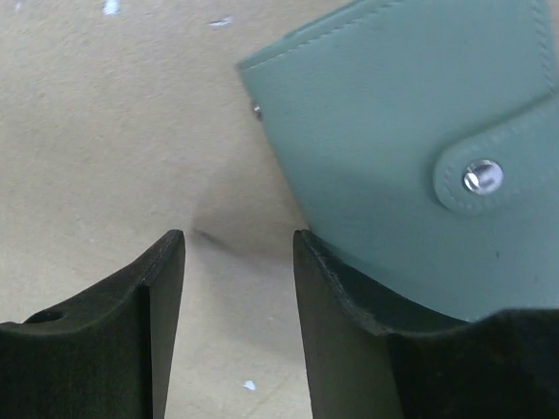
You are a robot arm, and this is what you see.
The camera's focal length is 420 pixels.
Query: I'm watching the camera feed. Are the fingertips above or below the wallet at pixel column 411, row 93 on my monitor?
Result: below
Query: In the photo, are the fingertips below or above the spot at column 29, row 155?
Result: below
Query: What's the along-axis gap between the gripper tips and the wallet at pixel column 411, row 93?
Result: roughly 1.5 cm
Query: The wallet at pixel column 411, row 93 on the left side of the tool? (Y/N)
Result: N
